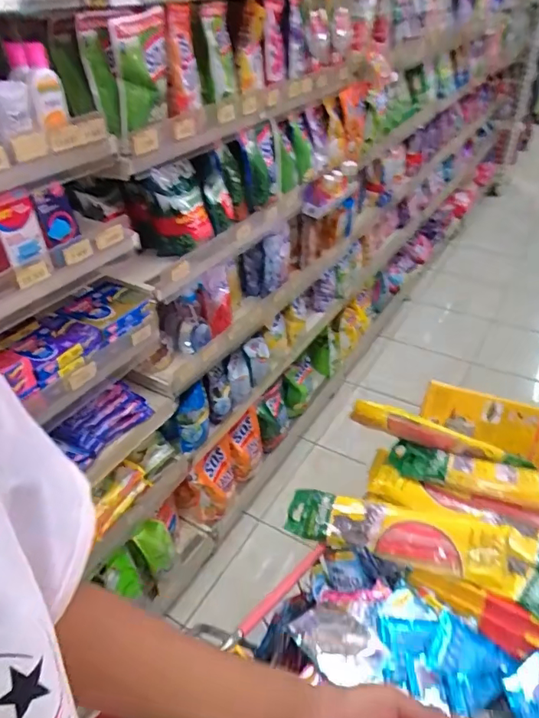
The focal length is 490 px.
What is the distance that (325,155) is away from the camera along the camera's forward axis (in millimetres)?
1366

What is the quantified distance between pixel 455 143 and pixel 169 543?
2071 mm

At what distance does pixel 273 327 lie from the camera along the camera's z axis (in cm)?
145.3

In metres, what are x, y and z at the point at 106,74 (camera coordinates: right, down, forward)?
(-0.268, -0.469, 0.808)

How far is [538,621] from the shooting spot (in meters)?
0.55

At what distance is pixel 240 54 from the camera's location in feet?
3.49

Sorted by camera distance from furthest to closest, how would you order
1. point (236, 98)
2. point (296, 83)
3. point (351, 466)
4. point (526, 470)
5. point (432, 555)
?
1. point (351, 466)
2. point (296, 83)
3. point (236, 98)
4. point (526, 470)
5. point (432, 555)

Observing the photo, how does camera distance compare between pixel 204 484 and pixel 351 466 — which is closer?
pixel 204 484

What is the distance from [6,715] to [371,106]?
1.70 meters

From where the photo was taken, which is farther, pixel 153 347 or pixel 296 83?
pixel 296 83

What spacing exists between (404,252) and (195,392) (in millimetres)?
1648

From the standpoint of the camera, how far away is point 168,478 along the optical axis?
1.20 meters

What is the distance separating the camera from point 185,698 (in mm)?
373

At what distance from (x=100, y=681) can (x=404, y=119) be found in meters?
1.96

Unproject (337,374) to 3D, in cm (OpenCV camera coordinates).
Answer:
(26.2, 6.1, 189.3)

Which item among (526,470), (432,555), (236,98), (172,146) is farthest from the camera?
(236,98)

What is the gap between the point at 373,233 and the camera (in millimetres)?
1875

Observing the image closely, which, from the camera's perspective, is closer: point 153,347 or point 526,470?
point 526,470

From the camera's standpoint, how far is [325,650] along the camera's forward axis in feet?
1.83

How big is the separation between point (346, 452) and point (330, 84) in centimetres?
121.3

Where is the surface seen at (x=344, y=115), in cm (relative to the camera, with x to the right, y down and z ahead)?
(21.9, -70.7, 142.0)

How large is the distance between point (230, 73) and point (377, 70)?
24.75 inches

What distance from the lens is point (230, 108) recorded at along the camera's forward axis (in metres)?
1.05
